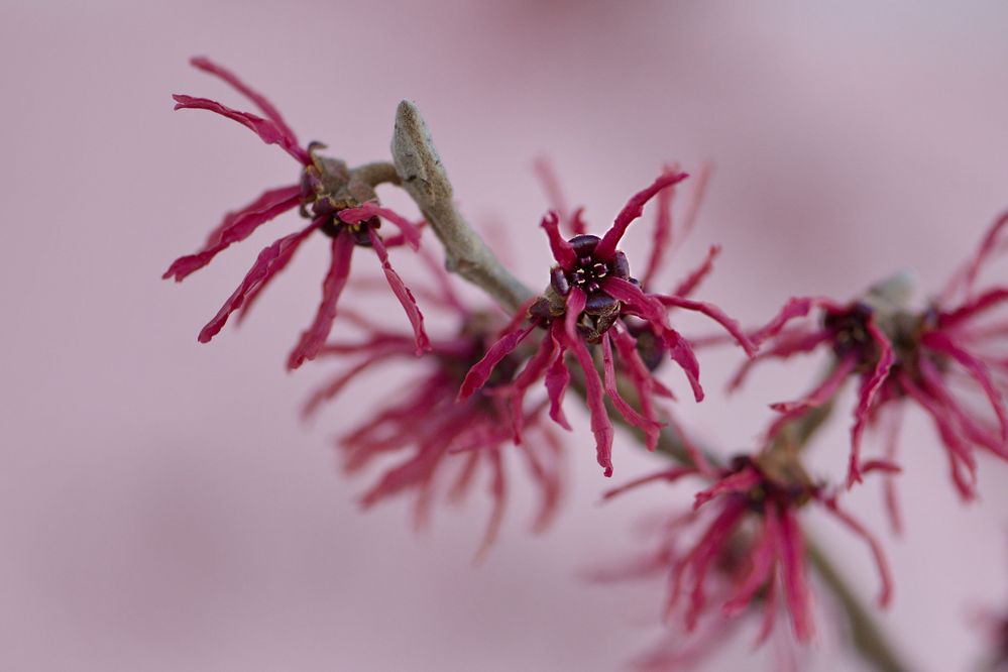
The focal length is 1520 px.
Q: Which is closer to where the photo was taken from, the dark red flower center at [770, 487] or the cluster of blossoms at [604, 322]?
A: The cluster of blossoms.
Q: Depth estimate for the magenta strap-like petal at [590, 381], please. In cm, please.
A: About 13.4 cm.
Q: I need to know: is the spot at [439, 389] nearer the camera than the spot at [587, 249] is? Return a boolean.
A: False
